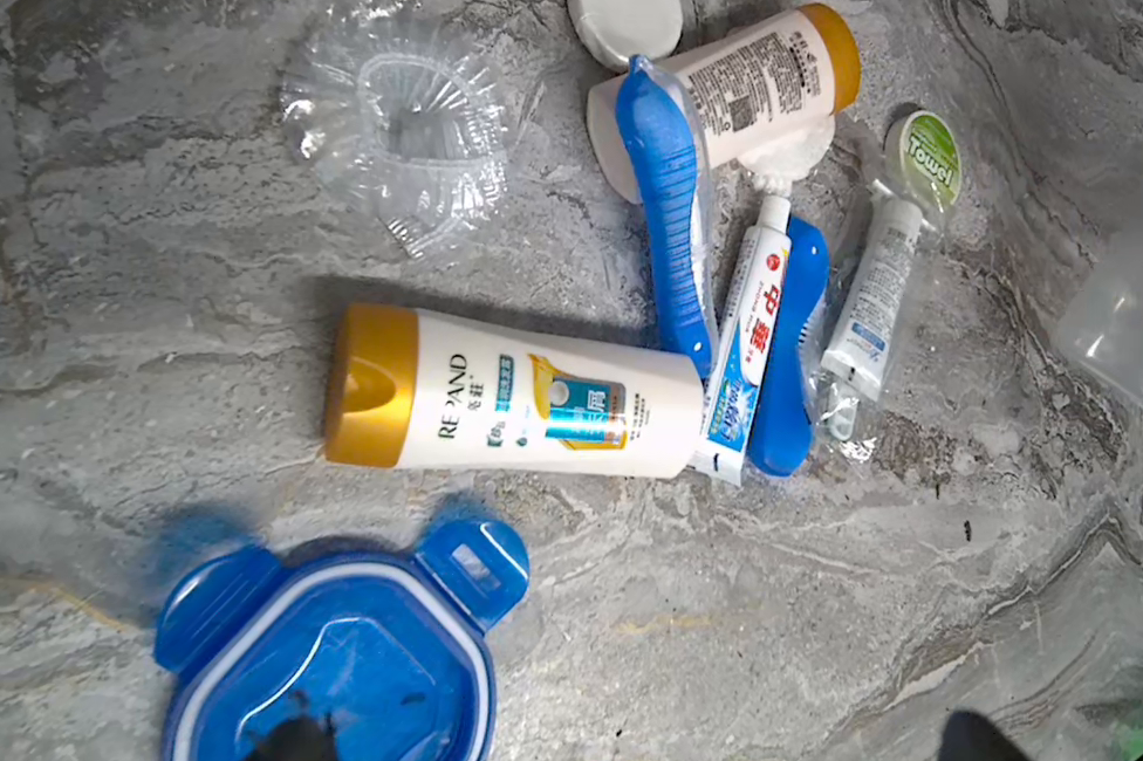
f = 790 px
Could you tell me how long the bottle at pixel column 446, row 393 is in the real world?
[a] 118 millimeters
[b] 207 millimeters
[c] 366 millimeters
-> [a] 118 millimeters
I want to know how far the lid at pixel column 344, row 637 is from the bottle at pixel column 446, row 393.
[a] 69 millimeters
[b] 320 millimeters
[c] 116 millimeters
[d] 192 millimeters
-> [a] 69 millimeters
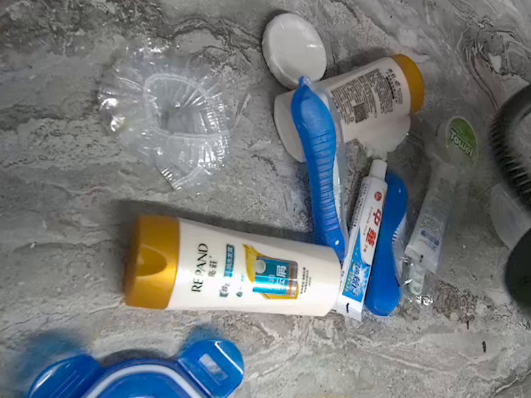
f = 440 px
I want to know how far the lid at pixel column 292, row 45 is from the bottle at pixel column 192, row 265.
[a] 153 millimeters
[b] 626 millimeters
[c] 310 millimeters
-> [a] 153 millimeters
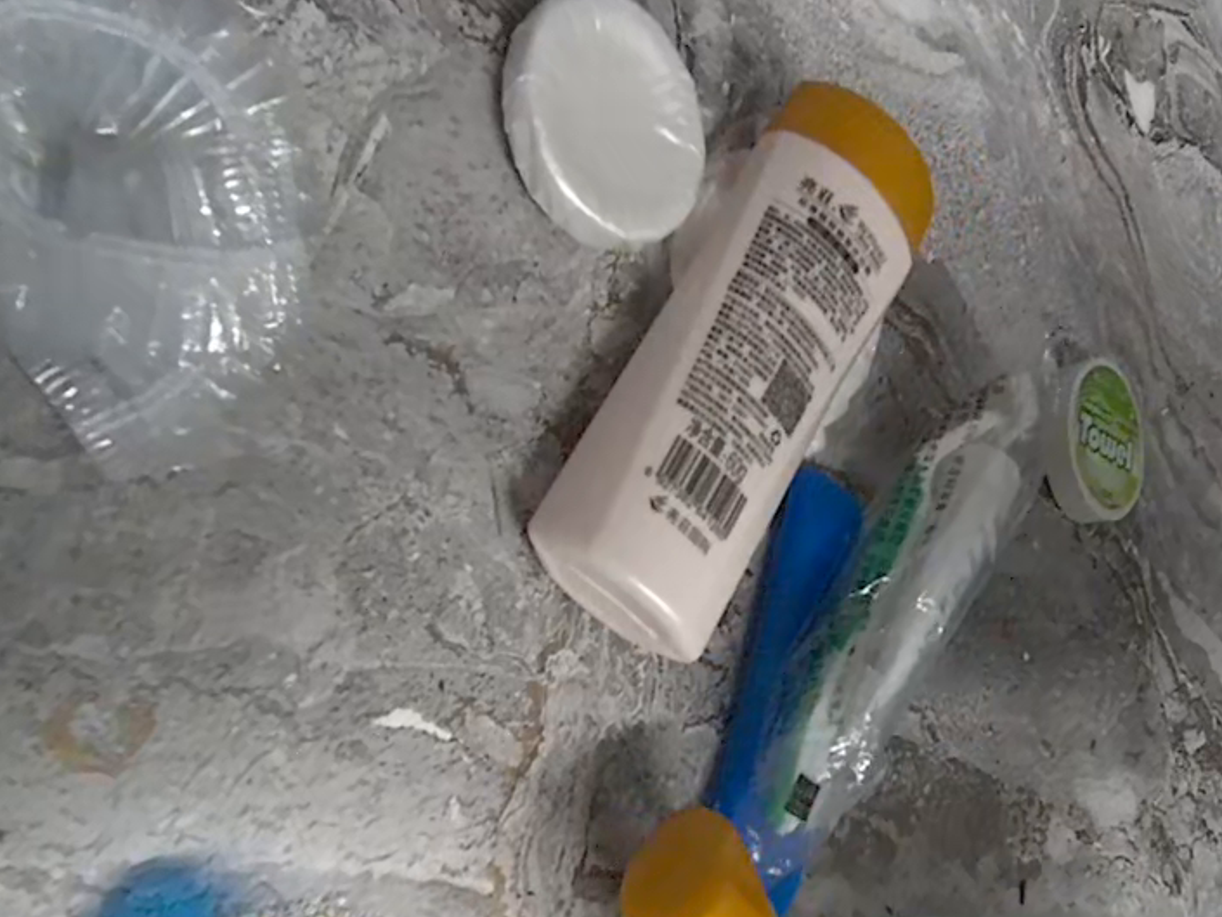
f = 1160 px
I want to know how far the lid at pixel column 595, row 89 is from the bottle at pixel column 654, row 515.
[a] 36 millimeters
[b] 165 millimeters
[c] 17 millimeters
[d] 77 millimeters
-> [d] 77 millimeters
